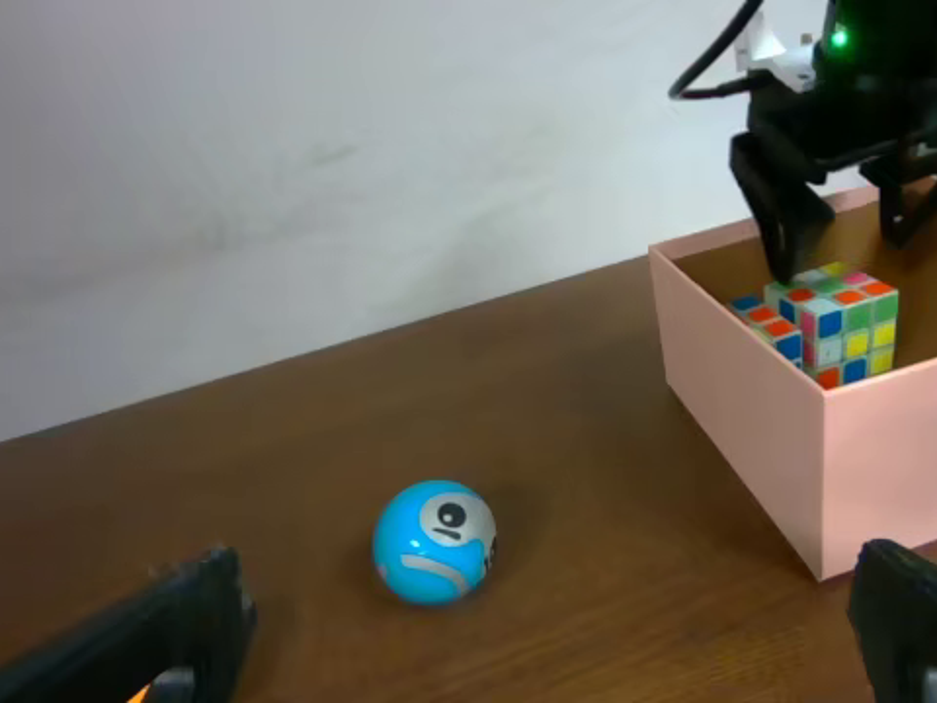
> How much jaw opening does the blue ball at (x=434, y=526) require?
5.6 cm
